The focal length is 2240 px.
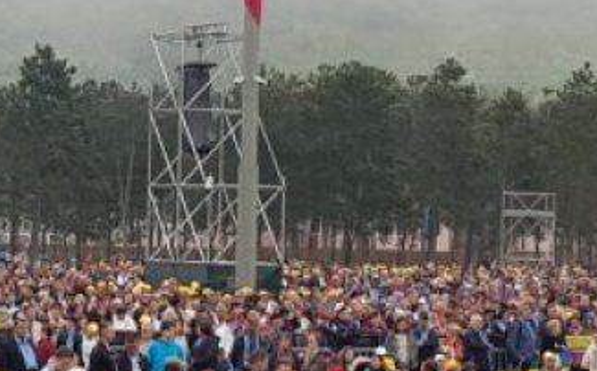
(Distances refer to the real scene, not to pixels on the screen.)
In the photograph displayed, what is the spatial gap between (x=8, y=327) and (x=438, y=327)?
275 inches

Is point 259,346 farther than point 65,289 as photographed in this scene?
No

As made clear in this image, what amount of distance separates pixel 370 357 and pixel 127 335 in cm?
316

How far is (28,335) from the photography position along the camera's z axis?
2663 cm

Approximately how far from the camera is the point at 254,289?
121 feet

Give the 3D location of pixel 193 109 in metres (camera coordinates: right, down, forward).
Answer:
(-2.36, -1.72, 50.59)

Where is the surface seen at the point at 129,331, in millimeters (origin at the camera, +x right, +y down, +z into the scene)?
(-2136, 1846, 28322)

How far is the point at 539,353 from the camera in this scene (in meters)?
32.1

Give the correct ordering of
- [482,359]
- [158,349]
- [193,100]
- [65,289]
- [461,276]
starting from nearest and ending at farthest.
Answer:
[158,349] < [482,359] < [65,289] < [193,100] < [461,276]

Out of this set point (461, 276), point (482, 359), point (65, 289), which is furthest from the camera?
point (461, 276)

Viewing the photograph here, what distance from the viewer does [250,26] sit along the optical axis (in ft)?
126

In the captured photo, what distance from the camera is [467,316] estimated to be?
109 ft

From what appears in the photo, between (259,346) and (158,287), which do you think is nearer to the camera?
(259,346)

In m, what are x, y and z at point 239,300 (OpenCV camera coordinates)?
(-0.82, 1.61, 31.38)

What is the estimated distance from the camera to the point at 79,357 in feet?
83.9

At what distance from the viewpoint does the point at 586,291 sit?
46.2 meters

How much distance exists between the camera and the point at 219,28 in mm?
50597

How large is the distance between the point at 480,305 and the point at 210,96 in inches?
643

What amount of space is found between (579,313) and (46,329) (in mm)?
12700

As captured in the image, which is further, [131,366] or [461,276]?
[461,276]

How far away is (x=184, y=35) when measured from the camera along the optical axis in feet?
164

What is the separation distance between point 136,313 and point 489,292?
16847mm

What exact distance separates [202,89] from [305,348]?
22426 mm
